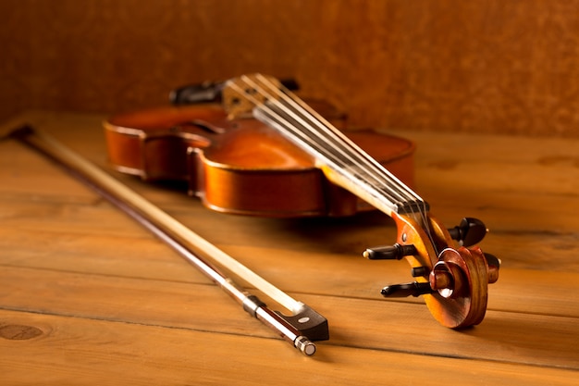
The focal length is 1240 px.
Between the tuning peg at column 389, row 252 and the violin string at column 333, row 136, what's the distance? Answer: 0.3 metres
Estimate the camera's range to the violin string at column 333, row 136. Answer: 1.3 metres
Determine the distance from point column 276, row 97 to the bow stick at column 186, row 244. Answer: 0.3 metres
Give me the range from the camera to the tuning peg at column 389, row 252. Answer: 1.0 metres
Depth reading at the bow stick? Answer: 1.3 metres
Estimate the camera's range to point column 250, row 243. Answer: 1.3 metres
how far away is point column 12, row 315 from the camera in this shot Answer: 1.1 metres
